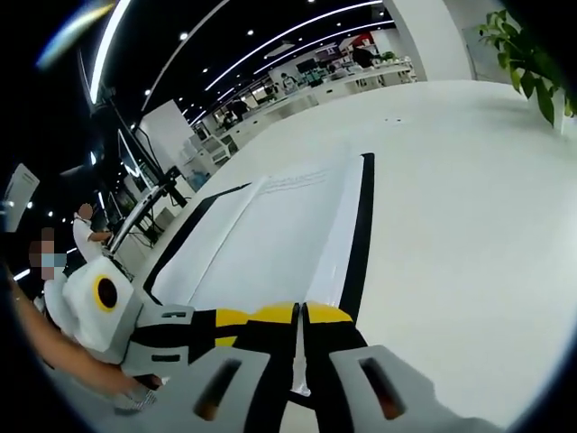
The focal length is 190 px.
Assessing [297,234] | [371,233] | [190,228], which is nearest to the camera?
[371,233]

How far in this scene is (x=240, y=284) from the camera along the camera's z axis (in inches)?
7.37

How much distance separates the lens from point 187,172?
364.7 centimetres

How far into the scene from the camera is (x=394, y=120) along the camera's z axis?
1.093 ft

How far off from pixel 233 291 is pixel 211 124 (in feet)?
19.660

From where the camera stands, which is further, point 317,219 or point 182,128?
point 182,128

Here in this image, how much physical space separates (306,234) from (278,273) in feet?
0.170

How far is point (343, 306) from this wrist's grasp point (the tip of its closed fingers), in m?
0.032

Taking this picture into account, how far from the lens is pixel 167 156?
336.8 centimetres

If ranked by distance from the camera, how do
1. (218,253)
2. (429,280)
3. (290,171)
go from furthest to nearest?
(290,171) > (218,253) > (429,280)

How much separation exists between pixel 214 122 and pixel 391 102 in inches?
225.82

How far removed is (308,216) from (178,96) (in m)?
5.770

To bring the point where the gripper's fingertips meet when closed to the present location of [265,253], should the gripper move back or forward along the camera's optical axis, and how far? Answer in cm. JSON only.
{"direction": "forward", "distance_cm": 8.0}

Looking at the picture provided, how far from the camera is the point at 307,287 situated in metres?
0.148

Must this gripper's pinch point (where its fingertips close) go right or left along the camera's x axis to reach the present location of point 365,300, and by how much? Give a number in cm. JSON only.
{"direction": "right", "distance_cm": 4.8}

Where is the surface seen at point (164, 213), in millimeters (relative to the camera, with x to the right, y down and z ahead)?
(-1335, -73, 1602)

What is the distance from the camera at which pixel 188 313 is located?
0.432ft

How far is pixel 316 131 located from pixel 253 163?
205 mm

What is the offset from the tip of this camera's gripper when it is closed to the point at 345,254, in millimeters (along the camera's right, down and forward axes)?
(39, -32, 35)

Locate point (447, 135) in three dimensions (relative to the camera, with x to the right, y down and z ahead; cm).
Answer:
(24.9, -13.9, 21.4)

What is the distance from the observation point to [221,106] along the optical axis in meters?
4.690

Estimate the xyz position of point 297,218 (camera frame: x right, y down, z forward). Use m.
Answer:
(0.001, -0.002, 0.226)

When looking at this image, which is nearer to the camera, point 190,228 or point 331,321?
point 331,321

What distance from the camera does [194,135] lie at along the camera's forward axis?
320.0 centimetres

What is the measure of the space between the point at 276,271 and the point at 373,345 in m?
0.111

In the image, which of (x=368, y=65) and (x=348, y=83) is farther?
(x=368, y=65)

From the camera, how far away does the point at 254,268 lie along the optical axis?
19.5 centimetres
